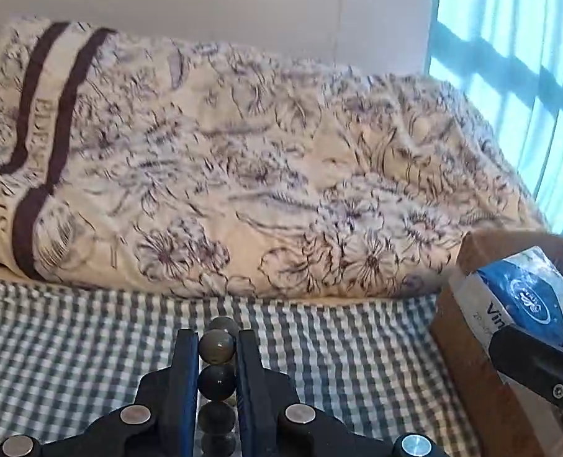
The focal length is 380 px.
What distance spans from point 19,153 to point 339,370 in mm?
661

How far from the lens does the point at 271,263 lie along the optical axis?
48.4cm

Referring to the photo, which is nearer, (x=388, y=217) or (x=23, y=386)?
(x=23, y=386)

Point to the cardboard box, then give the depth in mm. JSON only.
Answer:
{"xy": [475, 377], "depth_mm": 359}

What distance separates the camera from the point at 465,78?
1322mm

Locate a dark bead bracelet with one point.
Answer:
[218,380]

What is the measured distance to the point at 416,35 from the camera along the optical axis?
115.4 cm

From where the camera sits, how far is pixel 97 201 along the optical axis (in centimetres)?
50.5

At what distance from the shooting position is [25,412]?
0.282 metres

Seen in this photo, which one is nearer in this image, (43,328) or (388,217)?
(43,328)

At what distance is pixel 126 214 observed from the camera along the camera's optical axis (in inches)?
19.36

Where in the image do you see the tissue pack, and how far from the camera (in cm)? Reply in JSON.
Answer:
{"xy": [526, 297], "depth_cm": 13.8}

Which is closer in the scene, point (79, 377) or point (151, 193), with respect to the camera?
point (79, 377)

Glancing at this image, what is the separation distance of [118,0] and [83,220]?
0.903 m

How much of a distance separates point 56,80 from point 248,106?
1.255 feet

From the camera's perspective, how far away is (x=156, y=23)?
3.365 ft

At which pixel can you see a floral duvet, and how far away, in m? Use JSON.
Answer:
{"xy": [195, 180], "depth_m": 0.579}

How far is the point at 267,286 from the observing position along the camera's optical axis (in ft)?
1.585

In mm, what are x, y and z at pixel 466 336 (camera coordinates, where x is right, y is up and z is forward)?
(213, -116, 384)

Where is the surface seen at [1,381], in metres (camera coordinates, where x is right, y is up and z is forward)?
(-0.292, -0.165, 0.303)

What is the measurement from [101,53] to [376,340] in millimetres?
736
